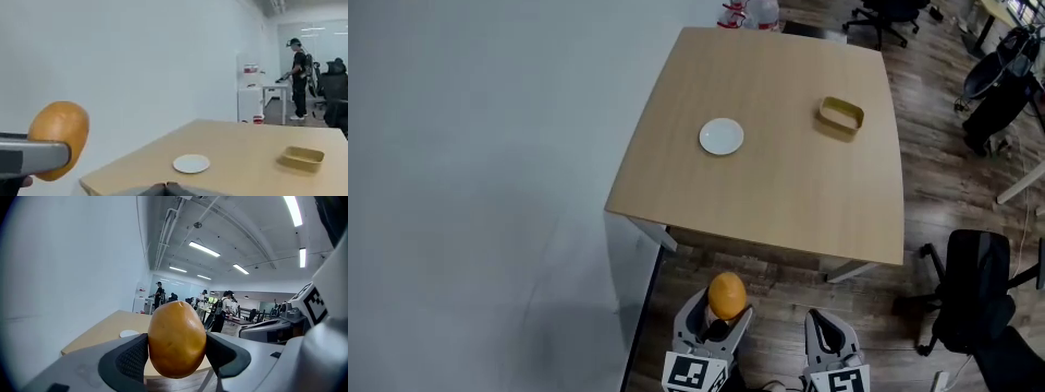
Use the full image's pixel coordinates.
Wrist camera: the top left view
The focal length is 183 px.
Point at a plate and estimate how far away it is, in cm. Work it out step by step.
Location: (192, 164)
Edge pixels: (173, 163), (209, 163)
Size in pixels = 209 - 173 = 36 px
True size ≈ 15.1 cm
Depth = focal length * true size / size in pixels = 183 * 15.1 / 36 = 76.8 cm
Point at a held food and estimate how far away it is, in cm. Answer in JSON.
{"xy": [57, 135], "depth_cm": 16.1}
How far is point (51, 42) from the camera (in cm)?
58.8
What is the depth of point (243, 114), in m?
2.27
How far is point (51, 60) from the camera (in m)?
0.59
